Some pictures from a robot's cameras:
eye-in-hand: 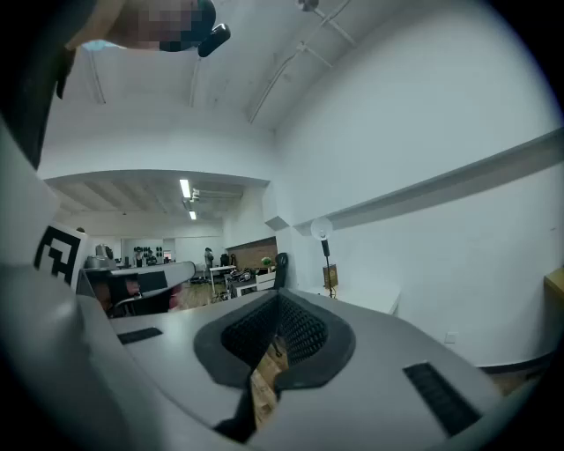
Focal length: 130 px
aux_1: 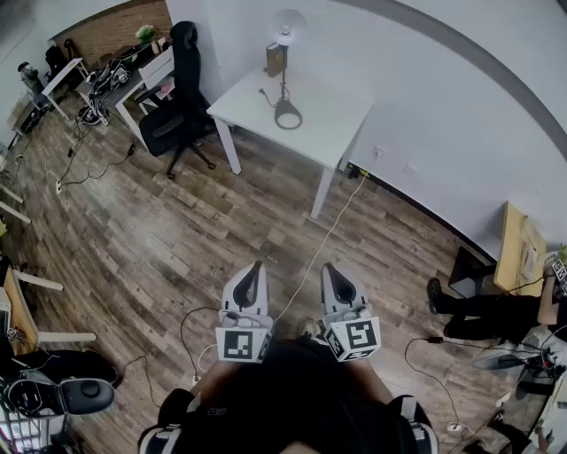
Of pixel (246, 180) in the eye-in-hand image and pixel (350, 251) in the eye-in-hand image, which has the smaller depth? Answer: pixel (350, 251) in the eye-in-hand image
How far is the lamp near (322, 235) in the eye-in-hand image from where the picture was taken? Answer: approx. 0.89 m
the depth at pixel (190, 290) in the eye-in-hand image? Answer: approx. 4.18 m
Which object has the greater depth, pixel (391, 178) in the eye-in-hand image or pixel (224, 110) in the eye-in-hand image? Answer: pixel (224, 110) in the eye-in-hand image
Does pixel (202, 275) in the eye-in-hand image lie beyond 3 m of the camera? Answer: yes
